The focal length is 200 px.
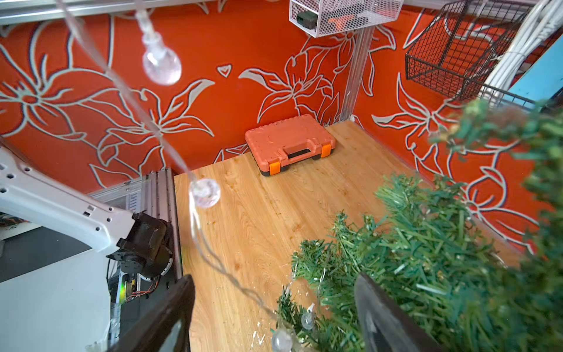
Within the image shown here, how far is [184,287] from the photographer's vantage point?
0.08m

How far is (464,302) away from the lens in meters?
0.10

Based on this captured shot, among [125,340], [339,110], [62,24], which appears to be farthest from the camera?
[339,110]

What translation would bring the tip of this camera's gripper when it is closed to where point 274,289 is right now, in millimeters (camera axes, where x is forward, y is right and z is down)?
(323, -4, 183)

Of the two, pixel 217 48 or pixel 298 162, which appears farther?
pixel 298 162

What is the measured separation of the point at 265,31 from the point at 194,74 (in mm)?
225

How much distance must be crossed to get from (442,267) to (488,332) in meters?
0.03

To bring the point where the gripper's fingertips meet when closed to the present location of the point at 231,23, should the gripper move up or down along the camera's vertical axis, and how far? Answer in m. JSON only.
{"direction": "up", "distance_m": 0.402}

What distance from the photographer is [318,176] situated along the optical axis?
0.63m

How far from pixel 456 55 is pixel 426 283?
22.99 inches

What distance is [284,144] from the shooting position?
0.65 metres

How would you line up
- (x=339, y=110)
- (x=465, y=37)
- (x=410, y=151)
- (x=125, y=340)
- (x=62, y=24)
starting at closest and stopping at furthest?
(x=125, y=340) < (x=62, y=24) < (x=465, y=37) < (x=410, y=151) < (x=339, y=110)

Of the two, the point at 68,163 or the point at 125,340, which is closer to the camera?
the point at 125,340

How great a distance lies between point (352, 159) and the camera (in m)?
0.67

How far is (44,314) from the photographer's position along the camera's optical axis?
15.74 inches

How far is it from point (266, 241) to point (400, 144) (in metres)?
0.55

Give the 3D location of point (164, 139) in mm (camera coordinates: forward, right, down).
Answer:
(612, -346, -93)

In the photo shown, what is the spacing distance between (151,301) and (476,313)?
0.50 meters

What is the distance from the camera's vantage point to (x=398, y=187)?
15.6 cm

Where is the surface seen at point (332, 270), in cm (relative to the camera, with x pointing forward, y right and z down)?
(22.3, 6.4, 10.4)

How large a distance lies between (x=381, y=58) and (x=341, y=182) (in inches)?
16.11

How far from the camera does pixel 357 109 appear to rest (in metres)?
0.81

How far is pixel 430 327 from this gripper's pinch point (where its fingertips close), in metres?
0.09

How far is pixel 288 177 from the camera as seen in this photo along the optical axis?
2.055ft

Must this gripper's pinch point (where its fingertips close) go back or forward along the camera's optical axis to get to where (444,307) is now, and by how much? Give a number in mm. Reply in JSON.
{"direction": "forward", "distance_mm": 19}

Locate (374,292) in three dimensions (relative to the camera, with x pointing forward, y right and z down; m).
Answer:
(0.079, 0.040, 0.045)

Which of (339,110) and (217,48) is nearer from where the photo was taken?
(217,48)
